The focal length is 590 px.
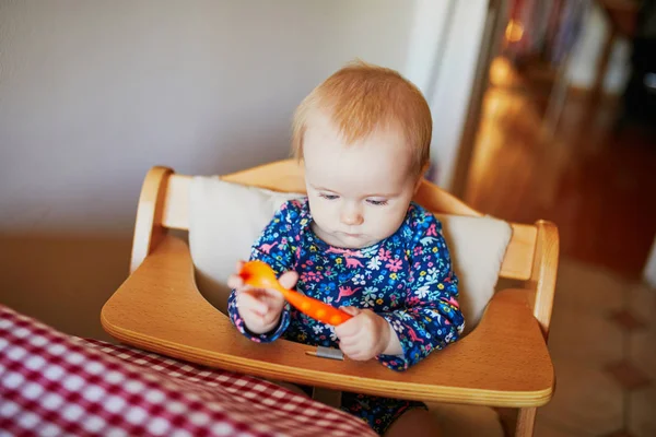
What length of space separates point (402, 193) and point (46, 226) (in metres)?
0.64

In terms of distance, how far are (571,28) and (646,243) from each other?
229 centimetres

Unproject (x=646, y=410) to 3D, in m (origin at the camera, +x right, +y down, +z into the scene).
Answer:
(0.87, 0.53, 1.62)

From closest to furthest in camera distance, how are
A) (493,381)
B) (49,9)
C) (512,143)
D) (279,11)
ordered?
(493,381) → (49,9) → (279,11) → (512,143)

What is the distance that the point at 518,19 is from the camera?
15.3 ft

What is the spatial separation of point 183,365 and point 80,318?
0.53 meters

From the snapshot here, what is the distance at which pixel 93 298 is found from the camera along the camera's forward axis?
118cm

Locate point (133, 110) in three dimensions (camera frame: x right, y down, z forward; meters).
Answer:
(-0.37, -0.20, 1.12)

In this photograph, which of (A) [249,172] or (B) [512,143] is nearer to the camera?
(A) [249,172]

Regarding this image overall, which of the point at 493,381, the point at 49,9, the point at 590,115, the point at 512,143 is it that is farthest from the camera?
the point at 590,115

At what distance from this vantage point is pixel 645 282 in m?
2.24

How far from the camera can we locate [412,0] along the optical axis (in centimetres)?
172

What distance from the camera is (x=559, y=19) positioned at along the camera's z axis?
4.60 m

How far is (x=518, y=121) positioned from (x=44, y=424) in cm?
396

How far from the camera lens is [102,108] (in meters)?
1.06

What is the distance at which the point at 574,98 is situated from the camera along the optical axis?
467 centimetres

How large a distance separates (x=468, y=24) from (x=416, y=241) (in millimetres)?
1007

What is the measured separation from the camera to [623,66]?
15.0ft

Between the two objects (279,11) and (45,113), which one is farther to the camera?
(279,11)

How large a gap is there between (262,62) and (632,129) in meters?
3.58

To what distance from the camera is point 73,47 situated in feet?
3.22

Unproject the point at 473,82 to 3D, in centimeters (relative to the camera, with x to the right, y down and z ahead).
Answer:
(45, -42, 181)

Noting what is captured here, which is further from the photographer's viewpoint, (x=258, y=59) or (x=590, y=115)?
(x=590, y=115)
